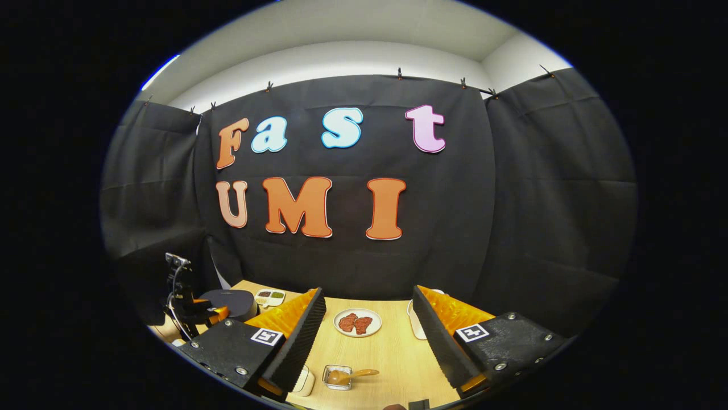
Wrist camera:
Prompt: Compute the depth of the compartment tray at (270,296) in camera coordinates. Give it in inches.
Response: Somewhere near 29.4 in.

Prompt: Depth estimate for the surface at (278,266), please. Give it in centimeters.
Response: The camera is 86.5 cm from the surface at (278,266).

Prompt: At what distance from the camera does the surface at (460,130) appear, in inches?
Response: Its depth is about 28.2 in.

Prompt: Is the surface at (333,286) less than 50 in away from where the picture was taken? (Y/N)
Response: Y

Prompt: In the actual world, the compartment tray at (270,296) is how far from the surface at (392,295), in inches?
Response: roughly 25.3 in

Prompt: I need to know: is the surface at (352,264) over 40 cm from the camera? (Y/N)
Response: Y

